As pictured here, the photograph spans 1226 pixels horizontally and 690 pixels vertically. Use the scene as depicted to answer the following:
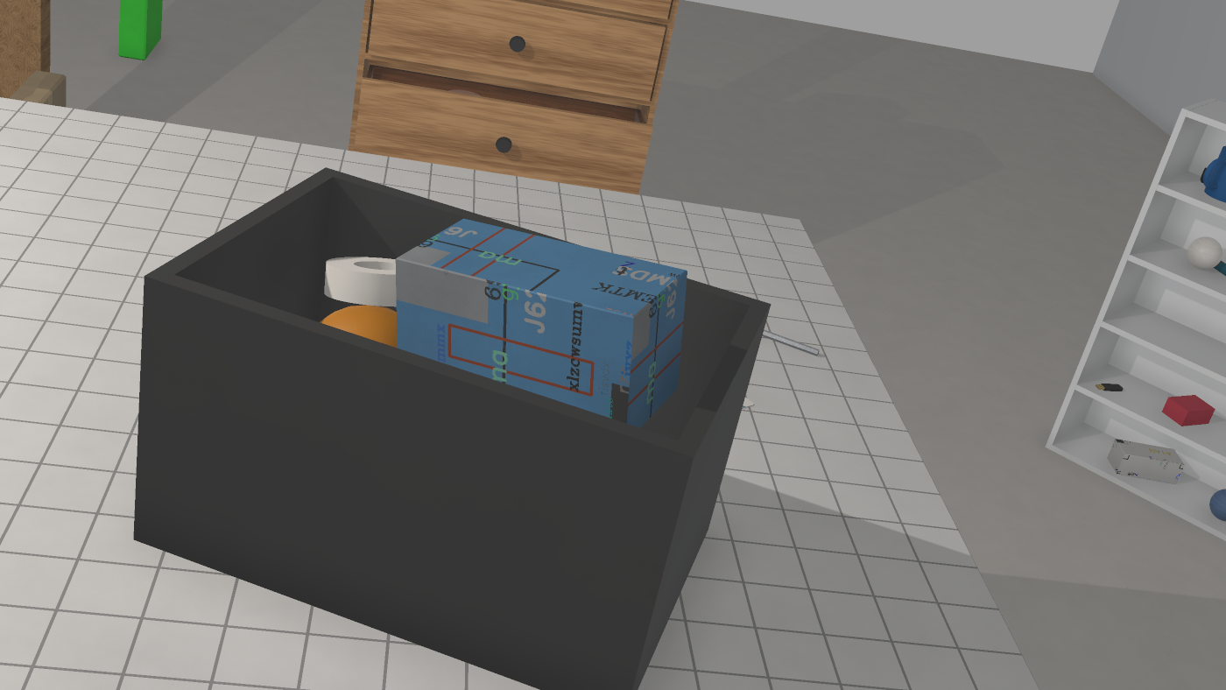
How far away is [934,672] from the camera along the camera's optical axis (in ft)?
2.693

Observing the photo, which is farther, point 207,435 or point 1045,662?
point 1045,662

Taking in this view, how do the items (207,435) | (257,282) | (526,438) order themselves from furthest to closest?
(257,282), (207,435), (526,438)

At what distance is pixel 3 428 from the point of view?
0.854m

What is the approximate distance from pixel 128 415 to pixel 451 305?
29.0 centimetres

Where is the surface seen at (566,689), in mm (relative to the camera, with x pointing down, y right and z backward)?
(186, -25, -736)

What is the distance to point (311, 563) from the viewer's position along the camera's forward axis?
0.753 meters

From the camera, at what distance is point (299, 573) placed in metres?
0.758

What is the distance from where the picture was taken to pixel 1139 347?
254.9 centimetres

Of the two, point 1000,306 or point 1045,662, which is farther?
point 1000,306

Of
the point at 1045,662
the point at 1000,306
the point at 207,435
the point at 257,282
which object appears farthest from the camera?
the point at 1000,306

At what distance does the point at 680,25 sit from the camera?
483.1cm

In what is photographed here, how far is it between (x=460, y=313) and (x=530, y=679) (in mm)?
202

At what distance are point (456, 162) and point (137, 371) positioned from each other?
1450 millimetres

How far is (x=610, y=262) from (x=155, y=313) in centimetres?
24.2

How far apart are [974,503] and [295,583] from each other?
1.759m

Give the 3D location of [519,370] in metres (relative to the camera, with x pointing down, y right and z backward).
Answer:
(0.014, -0.050, -0.727)

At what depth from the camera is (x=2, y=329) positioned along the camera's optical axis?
95.4 cm

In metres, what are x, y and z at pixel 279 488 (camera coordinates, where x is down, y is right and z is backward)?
(0.077, -0.180, -0.738)

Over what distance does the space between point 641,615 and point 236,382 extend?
0.800 feet

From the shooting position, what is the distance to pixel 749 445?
1015 mm

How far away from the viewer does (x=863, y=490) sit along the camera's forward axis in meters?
0.990
